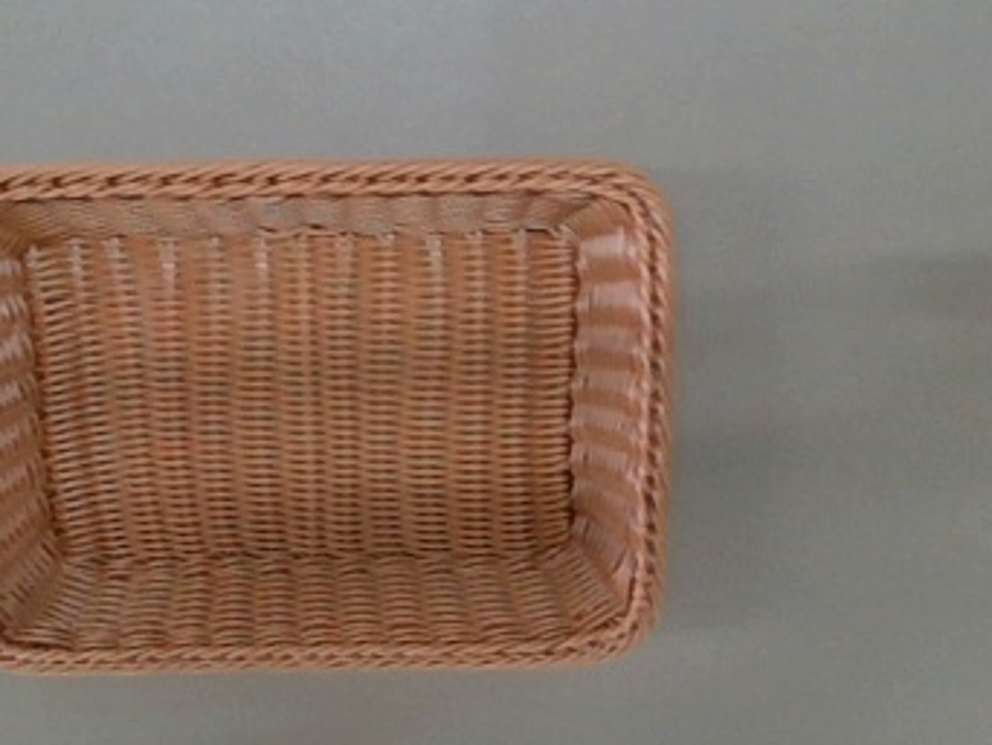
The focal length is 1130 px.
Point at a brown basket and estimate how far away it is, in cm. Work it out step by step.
Location: (288, 415)
Edge pixels: (287, 163), (293, 665)
Size in pixels = √((293 − 287)² + (665 − 163)²) = 502 px
Actual size ≈ 24.0 cm
Depth = focal length × actual size / size in pixels = 1130 × 24.0 / 502 = 54.0 cm
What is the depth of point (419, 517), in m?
0.594
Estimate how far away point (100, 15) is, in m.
0.533
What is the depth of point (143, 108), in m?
0.543
